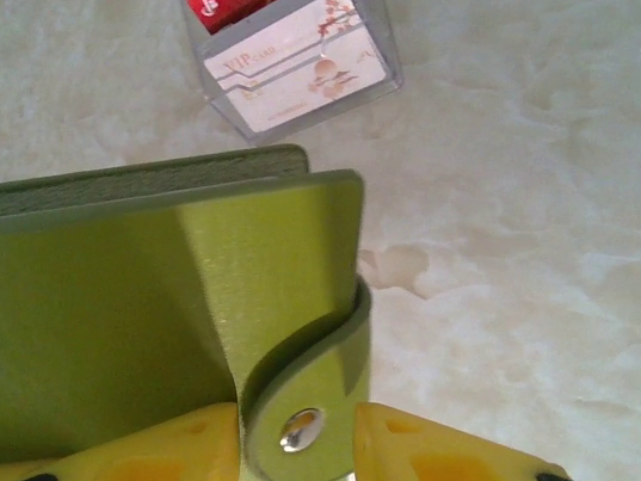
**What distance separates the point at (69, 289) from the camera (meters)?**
It's 0.063 m away.

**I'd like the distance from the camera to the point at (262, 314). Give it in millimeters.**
The point at (262, 314) sits about 77 mm away.

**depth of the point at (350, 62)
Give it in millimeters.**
Approximately 257 mm.

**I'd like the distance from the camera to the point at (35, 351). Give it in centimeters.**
About 6.6 cm from the camera.

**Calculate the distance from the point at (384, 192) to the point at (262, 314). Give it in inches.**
I'd say 7.8 in.

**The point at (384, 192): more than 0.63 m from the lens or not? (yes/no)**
no

